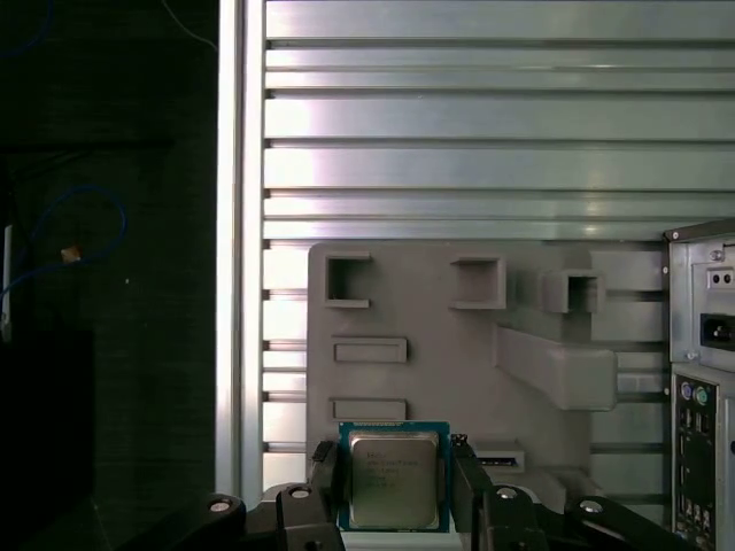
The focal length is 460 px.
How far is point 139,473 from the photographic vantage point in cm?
119.4

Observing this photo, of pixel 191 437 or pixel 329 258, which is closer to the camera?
pixel 329 258

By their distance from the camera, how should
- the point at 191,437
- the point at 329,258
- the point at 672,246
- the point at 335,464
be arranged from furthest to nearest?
1. the point at 191,437
2. the point at 672,246
3. the point at 329,258
4. the point at 335,464

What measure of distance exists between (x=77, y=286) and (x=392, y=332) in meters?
1.176

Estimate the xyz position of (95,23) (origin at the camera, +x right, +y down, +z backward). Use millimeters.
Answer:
(-745, -705, -1229)

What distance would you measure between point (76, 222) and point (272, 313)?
3.709 feet

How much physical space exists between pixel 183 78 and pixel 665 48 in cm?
118.9

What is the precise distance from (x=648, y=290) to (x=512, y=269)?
0.111 metres

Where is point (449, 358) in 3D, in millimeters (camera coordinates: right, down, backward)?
(62, 59, -347)

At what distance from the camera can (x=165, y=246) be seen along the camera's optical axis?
1211mm

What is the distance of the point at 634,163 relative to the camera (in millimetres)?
355

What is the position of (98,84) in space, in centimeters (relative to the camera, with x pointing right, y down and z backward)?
(-73.6, -53.6, -122.4)

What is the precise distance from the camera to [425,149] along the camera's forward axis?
14.08 inches

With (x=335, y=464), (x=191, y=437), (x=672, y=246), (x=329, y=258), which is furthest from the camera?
(x=191, y=437)

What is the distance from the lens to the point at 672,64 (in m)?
0.357

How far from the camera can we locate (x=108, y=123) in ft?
4.007

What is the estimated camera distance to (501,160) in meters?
0.357

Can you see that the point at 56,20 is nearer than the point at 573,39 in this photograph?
No

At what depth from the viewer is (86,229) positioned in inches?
47.81

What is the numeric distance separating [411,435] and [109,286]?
50.11 inches

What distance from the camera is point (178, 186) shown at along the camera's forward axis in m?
1.213

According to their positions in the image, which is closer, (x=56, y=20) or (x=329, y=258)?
(x=329, y=258)

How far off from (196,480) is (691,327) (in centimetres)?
120.5
